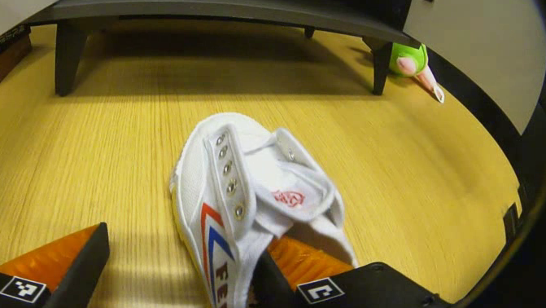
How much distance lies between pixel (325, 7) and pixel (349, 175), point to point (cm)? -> 24.7 centimeters
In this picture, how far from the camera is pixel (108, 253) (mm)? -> 128 millimeters
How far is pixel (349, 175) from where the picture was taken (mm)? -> 260 millimeters
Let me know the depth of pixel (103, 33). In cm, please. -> 34.9 centimeters
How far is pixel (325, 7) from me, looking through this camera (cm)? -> 30.4 centimeters
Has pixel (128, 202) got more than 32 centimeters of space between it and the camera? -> no
